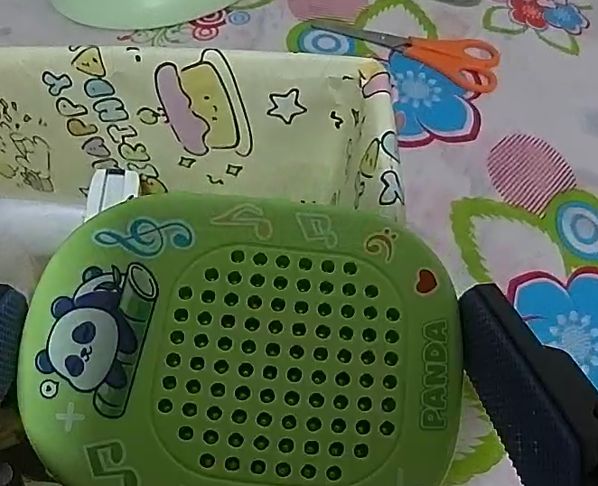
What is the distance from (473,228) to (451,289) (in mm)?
156

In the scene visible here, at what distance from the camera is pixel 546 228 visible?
0.266m

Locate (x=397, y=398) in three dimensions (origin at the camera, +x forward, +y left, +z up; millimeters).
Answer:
(108, -20, -32)

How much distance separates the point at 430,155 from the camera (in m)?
0.290

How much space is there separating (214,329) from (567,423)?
0.225 feet

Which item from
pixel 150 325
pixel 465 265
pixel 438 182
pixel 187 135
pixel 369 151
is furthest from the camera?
pixel 438 182

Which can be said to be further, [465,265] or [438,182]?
[438,182]

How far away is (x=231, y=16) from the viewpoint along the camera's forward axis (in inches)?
13.91

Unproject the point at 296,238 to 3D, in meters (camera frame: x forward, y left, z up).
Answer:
(0.120, 0.000, 0.001)

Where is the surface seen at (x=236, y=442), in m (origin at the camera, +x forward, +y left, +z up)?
(0.105, 0.011, -0.040)

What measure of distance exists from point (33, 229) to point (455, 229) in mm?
201

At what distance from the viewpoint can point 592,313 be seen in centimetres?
24.0

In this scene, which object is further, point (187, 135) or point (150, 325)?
point (187, 135)

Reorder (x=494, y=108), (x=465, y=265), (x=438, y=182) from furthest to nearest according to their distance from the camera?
(x=494, y=108) > (x=438, y=182) > (x=465, y=265)

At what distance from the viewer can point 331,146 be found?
0.680ft

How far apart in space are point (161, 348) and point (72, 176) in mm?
143

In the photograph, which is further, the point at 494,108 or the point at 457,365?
the point at 494,108

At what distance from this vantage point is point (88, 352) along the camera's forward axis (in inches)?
4.14

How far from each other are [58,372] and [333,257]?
0.062m

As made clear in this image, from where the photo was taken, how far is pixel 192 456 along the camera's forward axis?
0.100 metres

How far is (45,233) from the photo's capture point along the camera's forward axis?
241 mm

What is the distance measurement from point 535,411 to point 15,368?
0.099m

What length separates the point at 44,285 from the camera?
0.110 metres
